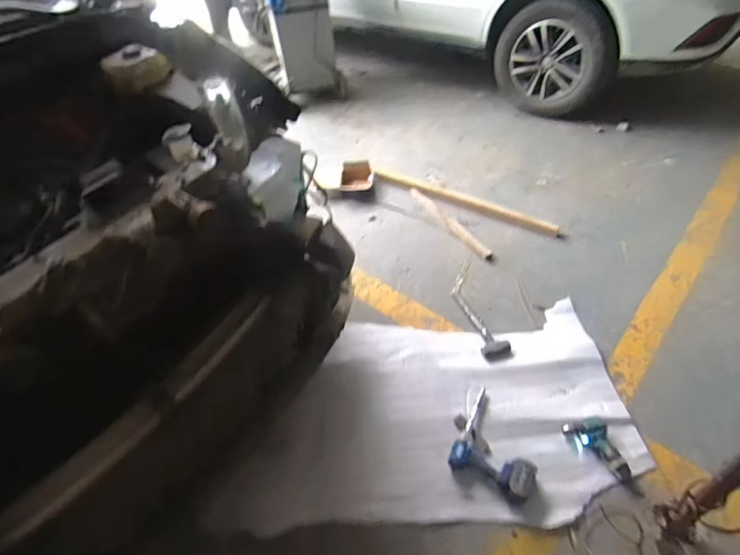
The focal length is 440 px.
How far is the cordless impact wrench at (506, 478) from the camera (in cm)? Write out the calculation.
Edge pixels: (452, 443), (535, 489)
True span parallel to the image plane ≈ 30.3 cm
Apparent span = √((535 - 452)² + (489 - 443)²) = 95 px
Distance from the camera = focal length × true span / apparent span = 440 × 30.3 / 95 = 140.3 cm
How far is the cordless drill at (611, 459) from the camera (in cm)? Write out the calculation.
Edge pixels: (562, 427), (643, 495)
True span parallel to the image plane ≈ 34.1 cm
Apparent span = √((643 - 562)² + (495 - 427)²) = 106 px
Distance from the camera = focal length × true span / apparent span = 440 × 34.1 / 106 = 141.5 cm
